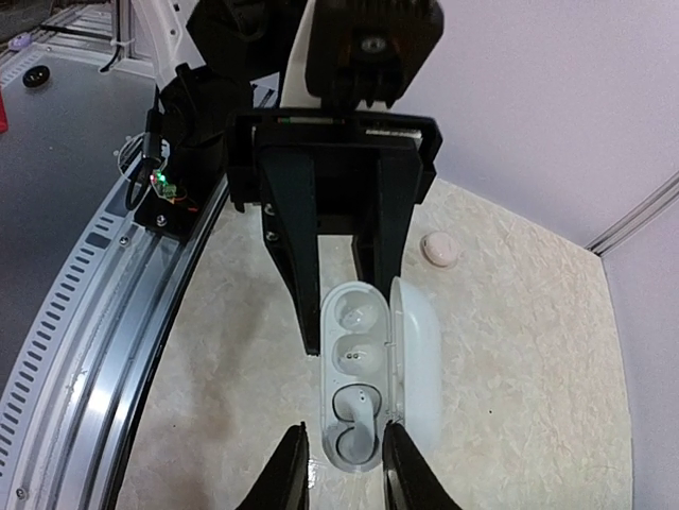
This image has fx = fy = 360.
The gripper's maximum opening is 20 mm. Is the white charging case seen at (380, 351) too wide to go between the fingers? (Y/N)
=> Y
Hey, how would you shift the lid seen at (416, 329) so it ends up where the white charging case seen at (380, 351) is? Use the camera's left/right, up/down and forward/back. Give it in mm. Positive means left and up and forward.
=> 10, -9, 8
